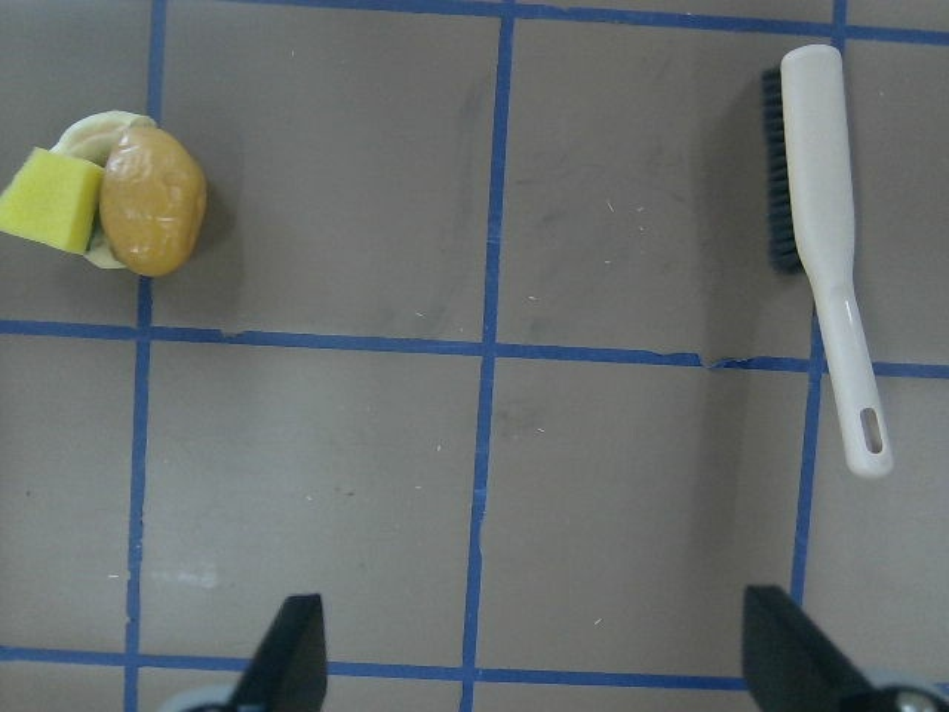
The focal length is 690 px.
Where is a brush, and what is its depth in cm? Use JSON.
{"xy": [805, 104], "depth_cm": 43.6}
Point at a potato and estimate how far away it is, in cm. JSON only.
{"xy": [153, 199], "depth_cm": 42.3}
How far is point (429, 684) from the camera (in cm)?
50.6
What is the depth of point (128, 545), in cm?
49.4
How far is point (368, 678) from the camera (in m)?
0.504
